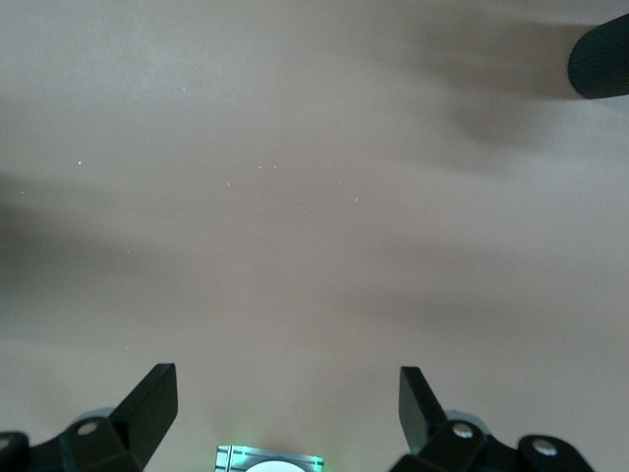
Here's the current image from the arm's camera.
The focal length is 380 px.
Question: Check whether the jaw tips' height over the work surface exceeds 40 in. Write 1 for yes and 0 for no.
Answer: 0

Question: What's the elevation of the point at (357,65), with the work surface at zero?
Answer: ~0.0 in

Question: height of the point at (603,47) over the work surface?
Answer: ~2.9 in

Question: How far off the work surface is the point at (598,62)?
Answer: ~2.7 in

